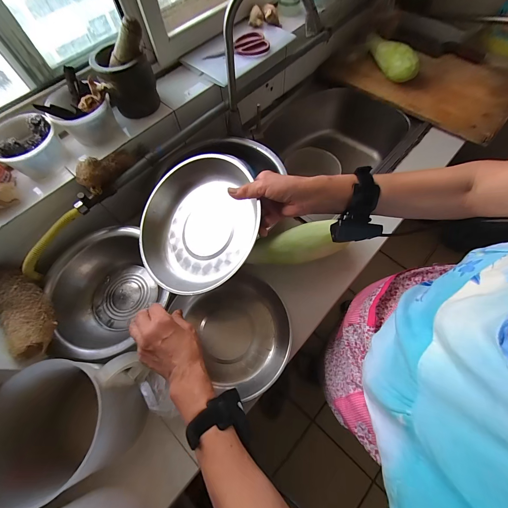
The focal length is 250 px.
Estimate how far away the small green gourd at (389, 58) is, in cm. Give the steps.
Opposite edges: (372, 57), (419, 58)
Real size ≈ 14.2 cm
Apparent size = sqrt((419 - 372)^2 + (58 - 57)^2) = 47 px
Depth = focal length * real size / apparent size = 250 * 14.2 / 47 = 75.5 cm
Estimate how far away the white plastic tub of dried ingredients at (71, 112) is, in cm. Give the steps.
Opposite edges: (51, 93), (115, 136)
Real size ≈ 15.3 cm
Apparent size = sqrt((115 - 51)^2 + (136 - 93)^2) = 77 px
Depth = focal length * real size / apparent size = 250 * 15.3 / 77 = 49.7 cm
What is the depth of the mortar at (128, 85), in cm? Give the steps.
Opposite edges: (107, 44), (149, 115)
Real size ≈ 17.1 cm
Apparent size = sqrt((149 - 107)^2 + (115 - 44)^2) = 82 px
Depth = focal length * real size / apparent size = 250 * 17.1 / 82 = 52.1 cm
